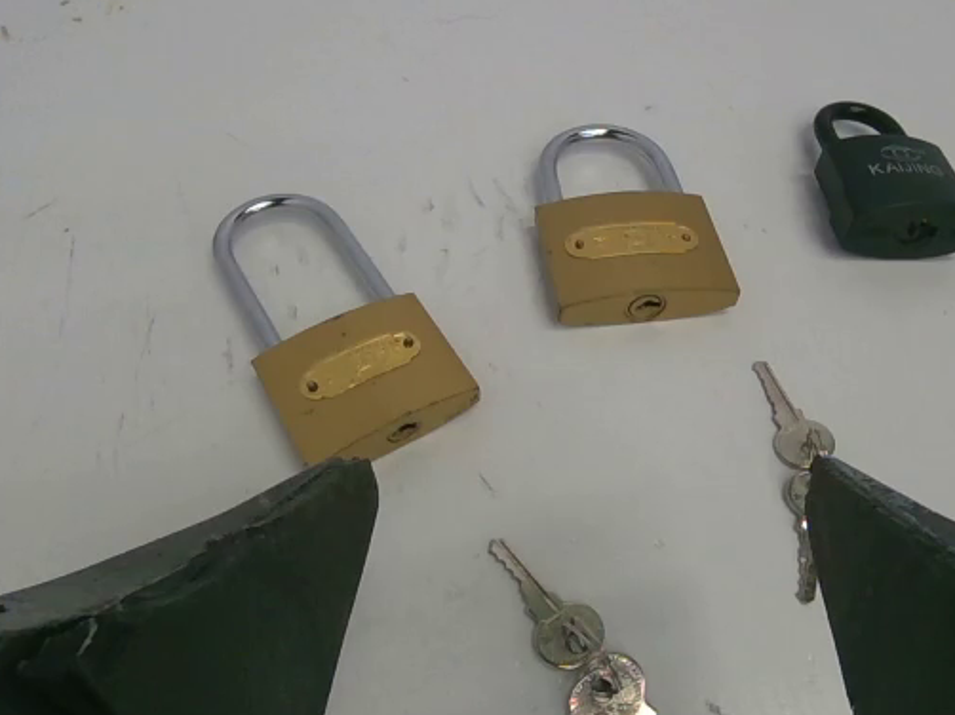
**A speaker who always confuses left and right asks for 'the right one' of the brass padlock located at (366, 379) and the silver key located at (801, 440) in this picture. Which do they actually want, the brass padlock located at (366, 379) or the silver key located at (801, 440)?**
the brass padlock

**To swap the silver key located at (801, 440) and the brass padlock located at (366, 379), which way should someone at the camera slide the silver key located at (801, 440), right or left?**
left

